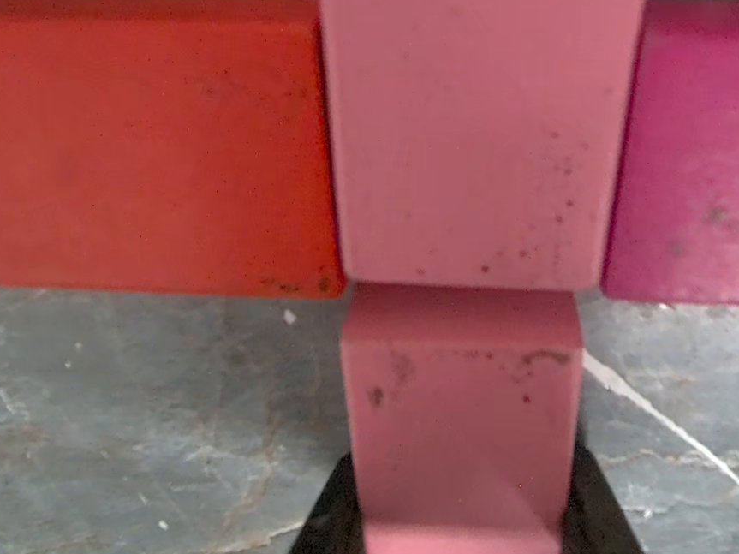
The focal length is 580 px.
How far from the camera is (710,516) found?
0.099 metres

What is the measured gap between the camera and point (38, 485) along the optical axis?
12.2cm

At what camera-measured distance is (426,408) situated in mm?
74

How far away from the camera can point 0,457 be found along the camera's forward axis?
0.390 ft

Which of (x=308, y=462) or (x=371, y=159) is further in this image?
(x=308, y=462)

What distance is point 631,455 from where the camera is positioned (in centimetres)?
9.4

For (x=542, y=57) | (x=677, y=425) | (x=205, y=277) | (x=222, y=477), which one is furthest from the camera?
(x=222, y=477)

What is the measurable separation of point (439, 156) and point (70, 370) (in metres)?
0.076

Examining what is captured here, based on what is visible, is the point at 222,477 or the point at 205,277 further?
the point at 222,477

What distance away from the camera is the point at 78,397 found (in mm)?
107

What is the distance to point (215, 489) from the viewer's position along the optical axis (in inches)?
4.52

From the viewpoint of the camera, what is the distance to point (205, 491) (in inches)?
4.55

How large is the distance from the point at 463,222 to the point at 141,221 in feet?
0.112

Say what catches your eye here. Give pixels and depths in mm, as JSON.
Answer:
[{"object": "red block", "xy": [37, 148], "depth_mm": 62}]

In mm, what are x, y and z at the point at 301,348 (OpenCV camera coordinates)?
(-9, 9, 93)

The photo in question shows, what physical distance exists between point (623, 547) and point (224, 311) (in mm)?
60

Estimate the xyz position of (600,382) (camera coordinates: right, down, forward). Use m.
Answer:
(0.036, 0.015, 0.086)

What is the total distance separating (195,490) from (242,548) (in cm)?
1.6
